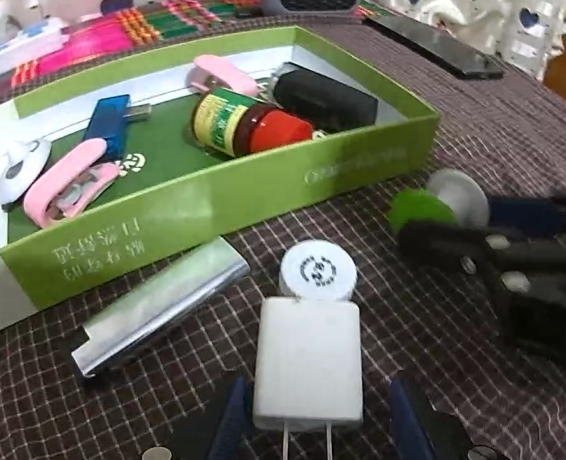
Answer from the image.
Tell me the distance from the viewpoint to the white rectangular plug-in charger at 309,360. Roughly 10.9 centimetres from the viewpoint.
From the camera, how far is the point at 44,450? Depth: 9.8 centimetres.
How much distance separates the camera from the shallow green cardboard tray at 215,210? The depth is 14.9 centimetres.
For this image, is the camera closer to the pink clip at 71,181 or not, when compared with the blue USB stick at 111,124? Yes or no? yes
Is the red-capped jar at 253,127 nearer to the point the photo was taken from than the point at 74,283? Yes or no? no
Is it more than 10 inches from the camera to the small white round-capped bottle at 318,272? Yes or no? no
